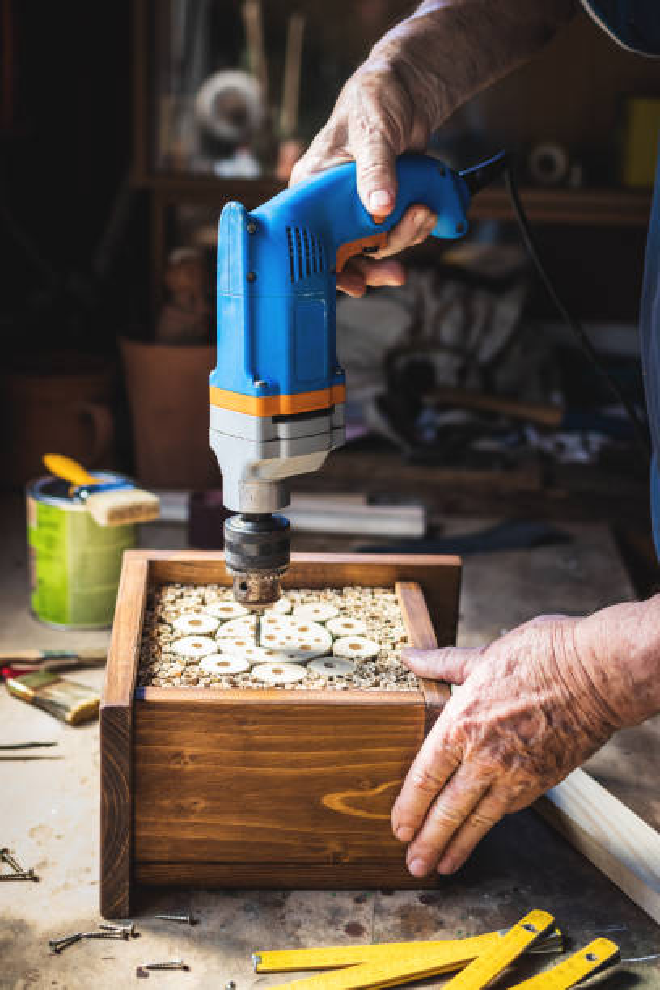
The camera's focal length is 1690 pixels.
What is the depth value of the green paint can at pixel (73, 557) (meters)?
1.409

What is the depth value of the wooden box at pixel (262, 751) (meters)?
1.051

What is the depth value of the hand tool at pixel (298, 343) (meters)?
1.046

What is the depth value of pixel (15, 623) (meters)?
1.451

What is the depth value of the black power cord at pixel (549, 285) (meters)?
1.280

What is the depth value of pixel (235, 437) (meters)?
1.051

